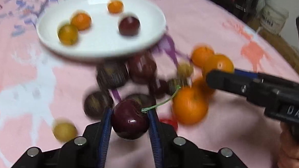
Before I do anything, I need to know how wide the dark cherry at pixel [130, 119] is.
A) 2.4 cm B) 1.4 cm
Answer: A
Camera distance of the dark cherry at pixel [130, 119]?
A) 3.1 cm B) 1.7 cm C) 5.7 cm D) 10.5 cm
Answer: D
